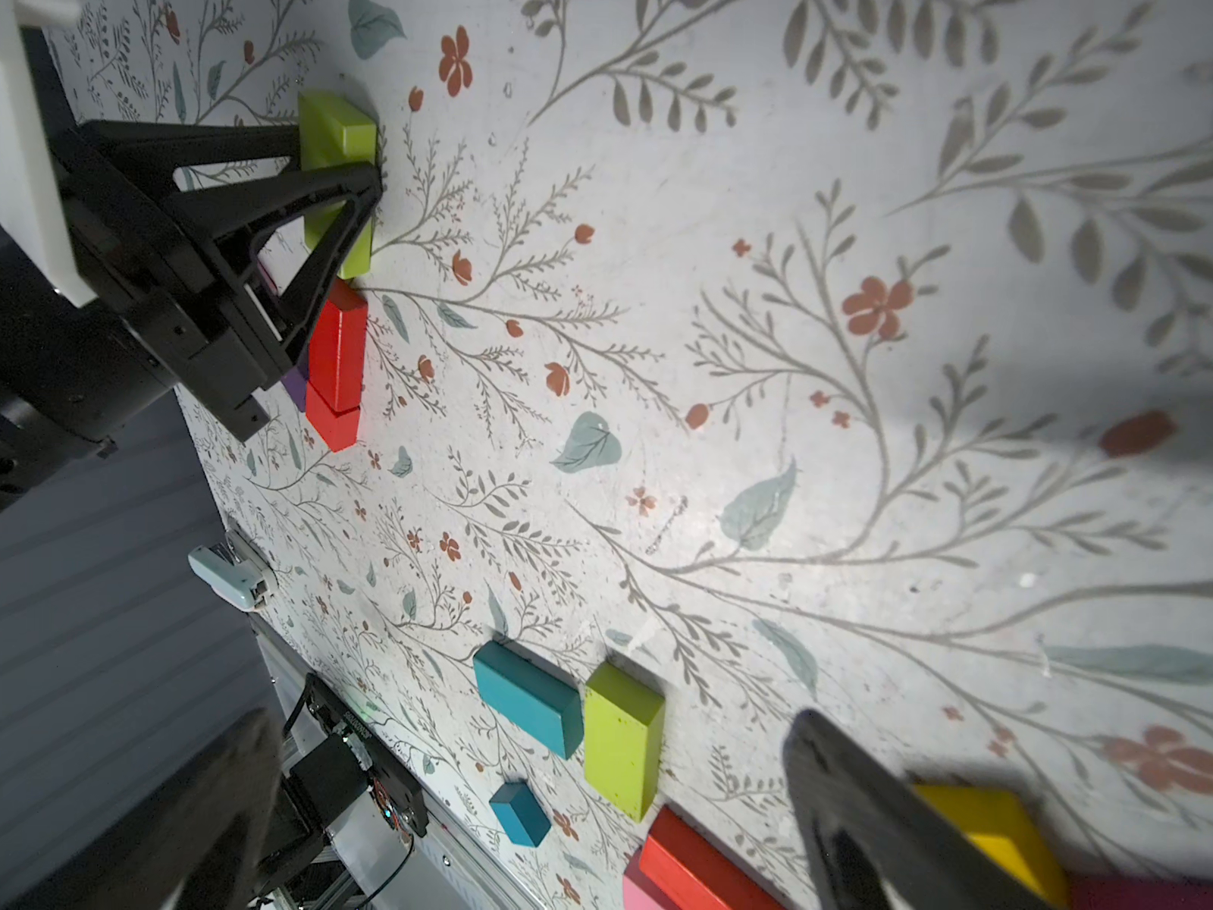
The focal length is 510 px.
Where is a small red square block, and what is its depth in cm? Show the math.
Position in the image: (335, 425)
Edge pixels: (305, 410), (356, 434)
Apparent size = sqrt((356 - 305)^2 + (434 - 410)^2) = 56 px
Actual size ≈ 3.2 cm
Depth = focal length * actual size / apparent size = 510 * 3.2 / 56 = 29.1 cm
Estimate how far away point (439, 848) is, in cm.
47.5
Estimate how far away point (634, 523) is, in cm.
18.2
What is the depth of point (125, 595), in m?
0.602
